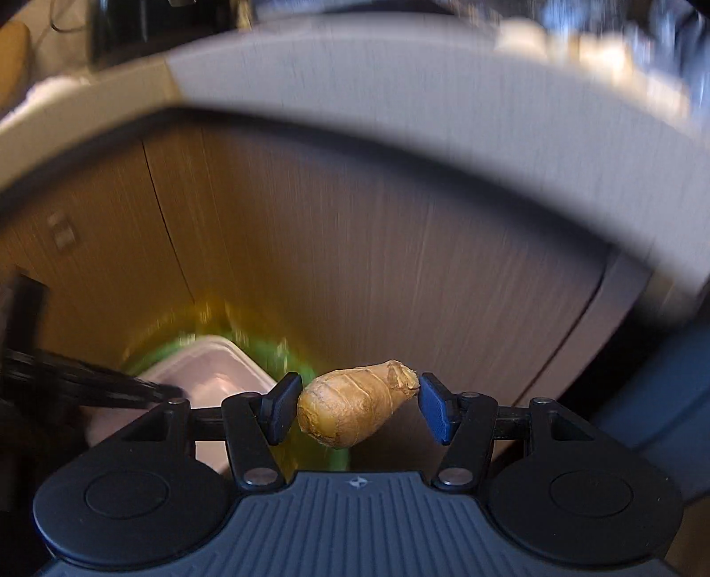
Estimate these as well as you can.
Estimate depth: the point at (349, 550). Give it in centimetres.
4.0 centimetres

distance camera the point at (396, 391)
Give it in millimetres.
127 millimetres

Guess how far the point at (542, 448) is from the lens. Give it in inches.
2.4 inches

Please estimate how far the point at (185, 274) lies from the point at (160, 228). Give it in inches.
3.2 inches

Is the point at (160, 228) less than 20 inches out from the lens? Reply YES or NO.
YES

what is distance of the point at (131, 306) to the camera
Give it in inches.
13.8 inches

